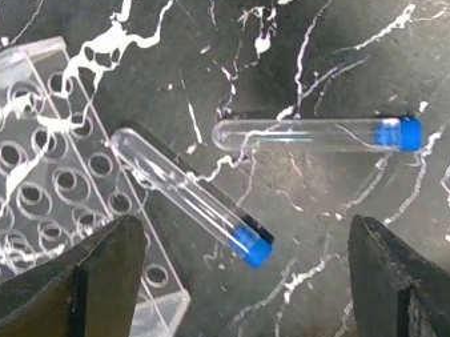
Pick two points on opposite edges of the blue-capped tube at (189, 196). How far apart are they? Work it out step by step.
Real size ~ 8.5 cm
Edges: (110, 136), (268, 256)
Apparent size = sqrt((268 - 110)**2 + (256 - 136)**2) = 198 px
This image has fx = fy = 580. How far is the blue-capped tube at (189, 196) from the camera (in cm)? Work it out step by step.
Depth = focal length * real size / apparent size = 580 * 8.5 / 198 = 24.9 cm
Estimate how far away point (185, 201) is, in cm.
25.4
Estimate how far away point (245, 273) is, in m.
0.265
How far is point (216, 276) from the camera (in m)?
0.268
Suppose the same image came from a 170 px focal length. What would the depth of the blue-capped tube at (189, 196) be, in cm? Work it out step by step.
Depth = focal length * real size / apparent size = 170 * 8.5 / 198 = 7.3 cm
